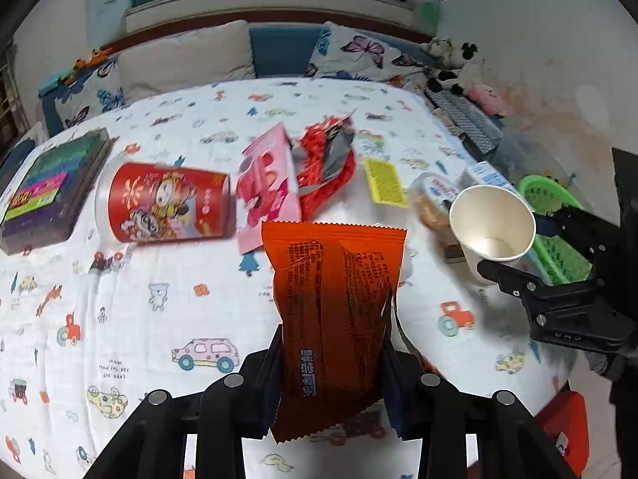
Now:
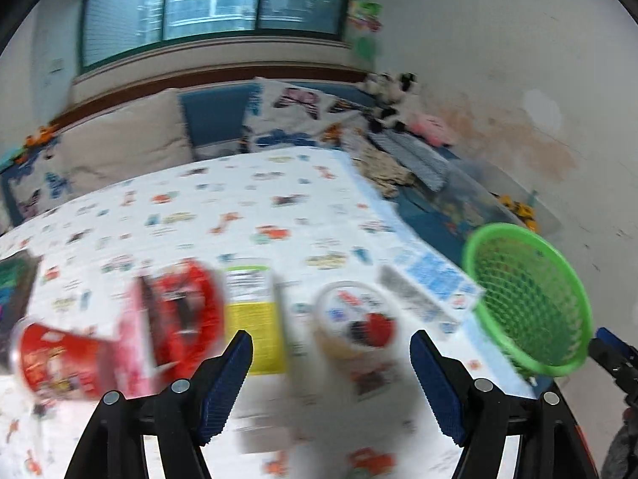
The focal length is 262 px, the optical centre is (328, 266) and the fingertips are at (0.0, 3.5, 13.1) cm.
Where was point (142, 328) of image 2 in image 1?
[287, 157]
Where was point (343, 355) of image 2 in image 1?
[438, 222]
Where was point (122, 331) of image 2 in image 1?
[257, 163]
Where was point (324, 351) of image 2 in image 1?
[421, 220]
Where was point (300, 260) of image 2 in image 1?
[395, 158]
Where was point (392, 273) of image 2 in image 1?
[470, 178]
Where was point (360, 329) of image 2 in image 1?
[450, 206]
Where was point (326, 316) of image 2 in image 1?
[427, 190]
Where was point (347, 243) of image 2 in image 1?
[429, 156]
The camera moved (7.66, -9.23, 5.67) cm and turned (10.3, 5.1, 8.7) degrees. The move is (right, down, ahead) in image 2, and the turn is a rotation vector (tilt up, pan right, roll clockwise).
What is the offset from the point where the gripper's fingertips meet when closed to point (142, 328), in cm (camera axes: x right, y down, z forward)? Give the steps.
Same point in image 1: (287, 157)
Lens distortion: too large to triangulate
Estimated depth ≈ 14.6 cm
Right of the camera ≈ -13.1 cm
Down from the camera ≈ 4.3 cm
Offset = (right, down, depth) − fingertips = (-13.1, 4.3, 14.6) − (0.0, 3.5, 13.1) = (-13.1, 0.8, 1.5) cm
Between the fingers? no
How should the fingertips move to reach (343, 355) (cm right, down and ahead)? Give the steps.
Same point in image 1: (438, 222)
Lens distortion: too large to triangulate
Estimated depth ≈ 21.3 cm
Right of the camera ≈ 1.2 cm
Down from the camera ≈ 7.5 cm
Offset = (right, down, depth) − fingertips = (1.2, 7.5, 21.3) − (0.0, 3.5, 13.1) = (1.2, 4.0, 8.2) cm
Between the fingers? no
